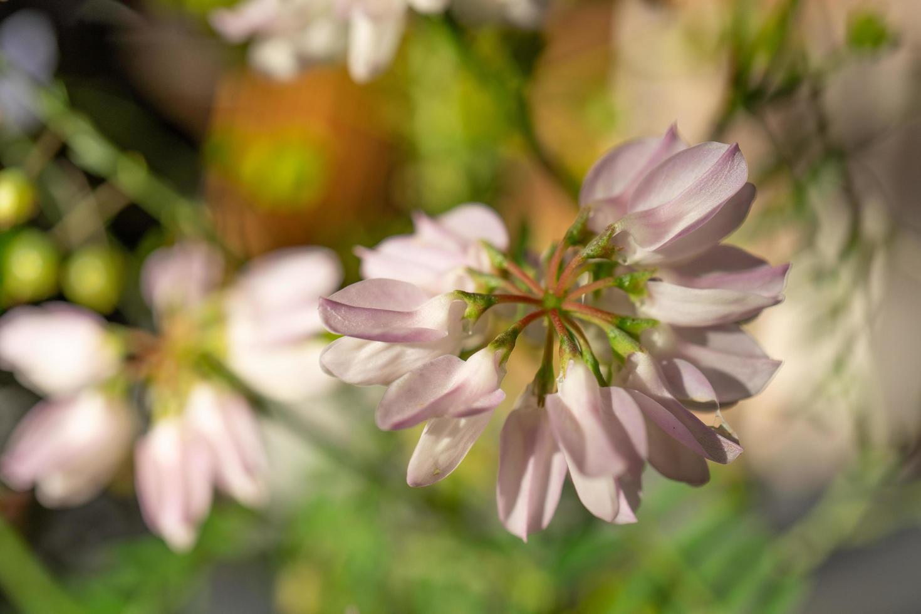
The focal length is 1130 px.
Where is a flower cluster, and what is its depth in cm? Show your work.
Location: (596, 322)
Edges: (345, 381), (787, 267)
Span in the image = sqrt((787 - 345)^2 + (381 - 267)^2) = 456 px
Actual span ≈ 3.4 cm
Depth = focal length * actual span / span in the image = 1130 * 3.4 / 456 = 8.4 cm
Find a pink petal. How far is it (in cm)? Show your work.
Location: (390, 312)
Edges: (319, 308), (460, 316)
Span in the image = sqrt((460 - 319)^2 + (316 - 308)^2) = 141 px
Actual span ≈ 1.0 cm
Depth = focal length * actual span / span in the image = 1130 * 1.0 / 141 = 8.0 cm
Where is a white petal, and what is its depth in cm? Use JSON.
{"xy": [444, 447], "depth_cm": 8.2}
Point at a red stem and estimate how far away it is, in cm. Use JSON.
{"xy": [589, 311], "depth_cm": 8.6}
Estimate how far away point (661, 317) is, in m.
0.085
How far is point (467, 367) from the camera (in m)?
0.082
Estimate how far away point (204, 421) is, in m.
0.126
